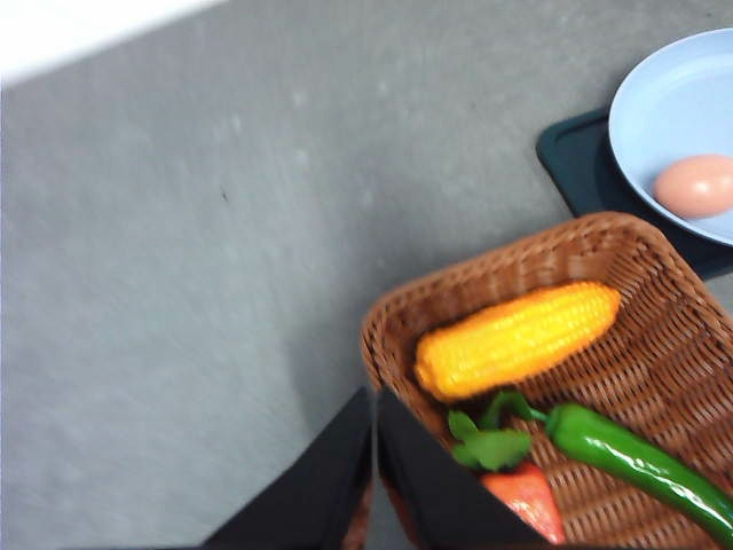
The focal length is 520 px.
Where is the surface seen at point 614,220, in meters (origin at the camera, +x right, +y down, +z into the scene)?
(0.147, -0.034, 0.329)

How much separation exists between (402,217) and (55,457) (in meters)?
0.32

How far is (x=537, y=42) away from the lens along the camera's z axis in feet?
1.63

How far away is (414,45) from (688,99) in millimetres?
254

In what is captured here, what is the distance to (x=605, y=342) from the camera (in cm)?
35.0

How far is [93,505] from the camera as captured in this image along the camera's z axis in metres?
0.37

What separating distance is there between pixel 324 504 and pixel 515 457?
24.1 centimetres

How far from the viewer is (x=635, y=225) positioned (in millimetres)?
325

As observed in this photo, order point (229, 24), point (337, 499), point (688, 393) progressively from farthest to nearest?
point (229, 24), point (688, 393), point (337, 499)

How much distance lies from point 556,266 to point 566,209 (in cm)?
8.8

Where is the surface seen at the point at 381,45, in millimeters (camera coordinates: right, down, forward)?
(1, -233, 531)

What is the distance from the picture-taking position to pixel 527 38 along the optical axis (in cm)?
50.3

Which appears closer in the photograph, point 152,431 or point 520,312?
point 520,312

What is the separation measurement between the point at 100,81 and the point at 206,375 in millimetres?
384

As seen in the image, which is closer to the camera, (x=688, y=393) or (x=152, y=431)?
(x=688, y=393)

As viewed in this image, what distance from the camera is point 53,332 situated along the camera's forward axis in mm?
437

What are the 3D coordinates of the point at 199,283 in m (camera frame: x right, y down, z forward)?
(-0.152, 0.008, 0.437)

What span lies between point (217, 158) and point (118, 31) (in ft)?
0.82

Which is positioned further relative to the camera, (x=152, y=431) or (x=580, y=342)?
(x=152, y=431)

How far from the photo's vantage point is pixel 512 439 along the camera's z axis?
0.28 m

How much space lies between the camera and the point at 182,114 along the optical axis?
532 millimetres

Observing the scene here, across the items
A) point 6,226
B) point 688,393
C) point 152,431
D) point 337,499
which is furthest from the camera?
point 6,226

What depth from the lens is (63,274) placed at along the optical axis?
46.3 centimetres
